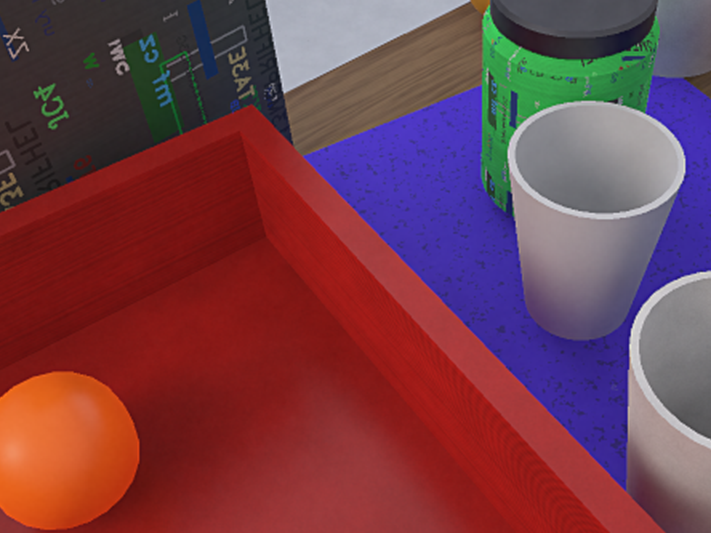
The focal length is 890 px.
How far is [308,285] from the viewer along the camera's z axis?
0.450 meters

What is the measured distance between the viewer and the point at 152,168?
410 mm

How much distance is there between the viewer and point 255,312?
44.3 centimetres

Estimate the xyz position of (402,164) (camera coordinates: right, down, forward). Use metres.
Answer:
(0.027, -0.059, 0.509)

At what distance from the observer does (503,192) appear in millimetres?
459

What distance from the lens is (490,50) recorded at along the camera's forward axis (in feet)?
1.339

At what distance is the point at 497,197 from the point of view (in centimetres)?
46.7

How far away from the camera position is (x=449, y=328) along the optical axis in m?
0.334

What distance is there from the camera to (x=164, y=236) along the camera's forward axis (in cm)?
43.8

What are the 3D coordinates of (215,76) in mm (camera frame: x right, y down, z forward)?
(-68, -94, 451)
